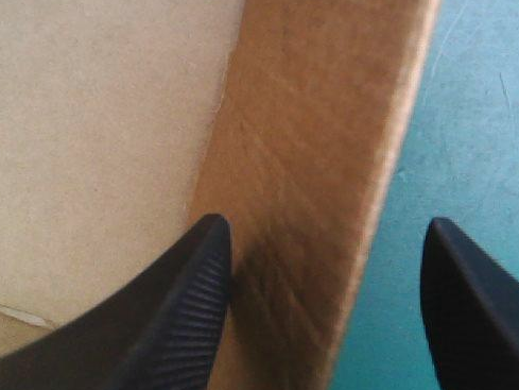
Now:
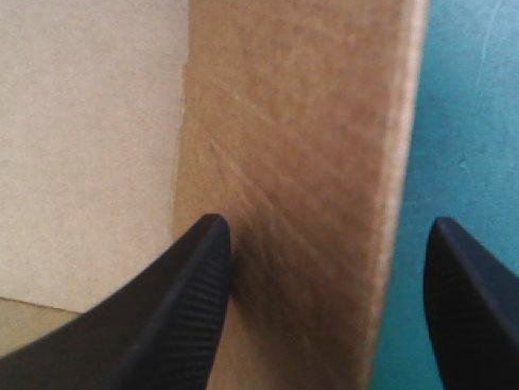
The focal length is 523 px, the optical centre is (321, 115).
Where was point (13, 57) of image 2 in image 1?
out of view
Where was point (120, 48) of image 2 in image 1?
[64, 12]
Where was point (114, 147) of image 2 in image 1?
[40, 117]
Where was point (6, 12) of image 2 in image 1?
out of view
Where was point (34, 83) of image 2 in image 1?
out of view
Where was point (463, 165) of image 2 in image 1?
[401, 174]
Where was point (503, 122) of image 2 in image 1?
[442, 138]
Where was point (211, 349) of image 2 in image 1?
on the gripper
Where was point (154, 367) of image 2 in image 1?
on the gripper
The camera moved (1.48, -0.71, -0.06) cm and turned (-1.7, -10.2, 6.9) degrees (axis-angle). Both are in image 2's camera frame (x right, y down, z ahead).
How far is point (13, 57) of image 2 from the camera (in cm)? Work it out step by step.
Same point in image 1: out of view, so can't triangulate
Depth by eye: about 19.4 cm
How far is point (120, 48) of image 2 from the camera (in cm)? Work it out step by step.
Same point in image 1: (64, 12)
Lens distortion: small
With the camera's turn undone = (64, 12) rotated by (1.7, 10.2, -6.9) degrees = (160, 28)
Parallax in x = 160 - 120 = 40 px
Pixels from centre = 160 - 321 = -161 px
Depth = (focal length * move right - pixels from centre * move ahead) / parallax = (523 * 1.48 - (-161) * (-0.06)) / 40 = (774.04 - 9.66) / 40 = 764.38 / 40 = 19.1 cm
